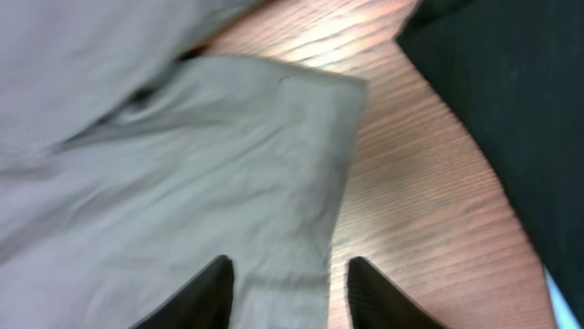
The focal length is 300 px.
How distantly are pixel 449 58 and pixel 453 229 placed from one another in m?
0.13

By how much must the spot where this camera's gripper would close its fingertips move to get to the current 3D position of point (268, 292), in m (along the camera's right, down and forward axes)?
(-0.020, 0.089, 0.188)

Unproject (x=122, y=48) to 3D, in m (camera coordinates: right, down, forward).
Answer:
(-0.142, -0.097, 0.250)

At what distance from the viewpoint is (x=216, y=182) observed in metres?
0.26

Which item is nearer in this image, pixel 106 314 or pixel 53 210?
pixel 53 210

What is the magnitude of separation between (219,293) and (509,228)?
23.6 centimetres

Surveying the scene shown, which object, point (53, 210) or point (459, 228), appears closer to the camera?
point (459, 228)

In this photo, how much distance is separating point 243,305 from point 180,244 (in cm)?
8.7

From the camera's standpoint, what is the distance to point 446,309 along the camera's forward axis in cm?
25.0

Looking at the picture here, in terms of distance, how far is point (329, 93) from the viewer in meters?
0.23

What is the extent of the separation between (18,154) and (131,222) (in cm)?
13.8

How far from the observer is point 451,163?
0.721ft

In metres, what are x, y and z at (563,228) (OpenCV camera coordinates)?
(0.195, 0.046, 0.209)

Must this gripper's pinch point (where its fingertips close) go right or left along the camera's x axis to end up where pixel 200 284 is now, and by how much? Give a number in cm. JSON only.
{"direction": "left", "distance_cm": 2.1}

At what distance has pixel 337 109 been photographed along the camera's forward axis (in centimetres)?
22.7

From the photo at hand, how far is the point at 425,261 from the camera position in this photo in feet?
0.80

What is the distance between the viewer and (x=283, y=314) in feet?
0.94

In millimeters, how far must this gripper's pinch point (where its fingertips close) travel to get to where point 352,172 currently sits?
153

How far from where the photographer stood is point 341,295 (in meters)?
0.27

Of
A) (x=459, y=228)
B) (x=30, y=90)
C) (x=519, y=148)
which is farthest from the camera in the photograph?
(x=30, y=90)

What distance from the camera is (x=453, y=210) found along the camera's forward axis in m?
0.23

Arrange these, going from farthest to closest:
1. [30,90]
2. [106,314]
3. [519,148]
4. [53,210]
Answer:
[106,314]
[53,210]
[30,90]
[519,148]

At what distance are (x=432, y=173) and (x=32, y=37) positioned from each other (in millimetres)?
363

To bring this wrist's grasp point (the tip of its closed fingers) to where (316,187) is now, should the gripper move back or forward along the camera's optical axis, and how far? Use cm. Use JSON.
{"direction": "forward", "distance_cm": 15.2}

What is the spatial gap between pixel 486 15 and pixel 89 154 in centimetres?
34.1

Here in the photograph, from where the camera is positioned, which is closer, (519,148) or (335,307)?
(519,148)

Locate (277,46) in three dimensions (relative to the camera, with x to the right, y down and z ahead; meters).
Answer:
(-0.009, -0.089, 0.224)
